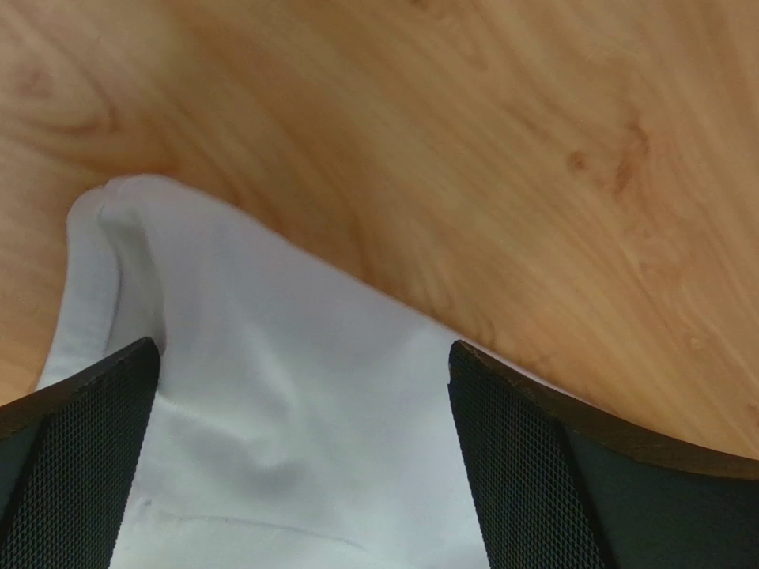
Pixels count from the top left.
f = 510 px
Question: pointing line of jaws within 1.3 centimetres of the rumpled white cloth at (290,391)
Answer: no

